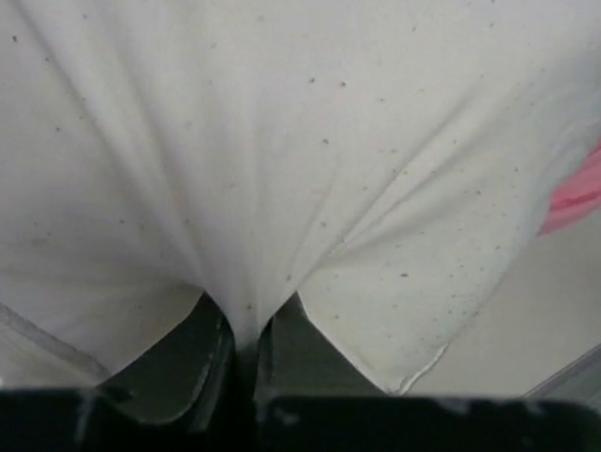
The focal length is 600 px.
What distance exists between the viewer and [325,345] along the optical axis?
0.095 meters

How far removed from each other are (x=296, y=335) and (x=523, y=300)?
49.9 cm

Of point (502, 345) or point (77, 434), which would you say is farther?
point (502, 345)

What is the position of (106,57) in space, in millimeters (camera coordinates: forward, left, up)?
(190, 63, 54)

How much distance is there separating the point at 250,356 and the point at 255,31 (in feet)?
0.471

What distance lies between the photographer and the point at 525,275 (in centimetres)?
55.3

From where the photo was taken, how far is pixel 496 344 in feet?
1.766

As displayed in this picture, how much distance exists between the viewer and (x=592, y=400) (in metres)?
0.587

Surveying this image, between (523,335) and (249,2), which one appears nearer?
(249,2)

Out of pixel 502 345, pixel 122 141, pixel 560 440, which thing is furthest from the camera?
pixel 502 345

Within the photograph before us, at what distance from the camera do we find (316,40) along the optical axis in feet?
0.712

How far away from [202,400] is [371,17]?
19.0 cm

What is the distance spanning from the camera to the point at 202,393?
7.5 centimetres

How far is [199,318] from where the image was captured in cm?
10.8

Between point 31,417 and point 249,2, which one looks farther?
point 249,2

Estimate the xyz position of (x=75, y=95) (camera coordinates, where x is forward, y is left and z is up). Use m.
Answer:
(0.189, 0.072, 0.042)

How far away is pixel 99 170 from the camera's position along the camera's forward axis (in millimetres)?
189

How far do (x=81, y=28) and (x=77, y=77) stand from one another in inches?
0.66

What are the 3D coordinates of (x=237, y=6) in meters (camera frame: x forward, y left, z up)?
(0.206, 0.022, 0.076)

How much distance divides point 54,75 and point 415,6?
0.140 metres

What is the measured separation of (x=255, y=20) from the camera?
0.208 meters

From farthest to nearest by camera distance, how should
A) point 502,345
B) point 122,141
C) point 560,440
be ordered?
point 502,345 > point 122,141 > point 560,440

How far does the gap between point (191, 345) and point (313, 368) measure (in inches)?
0.82
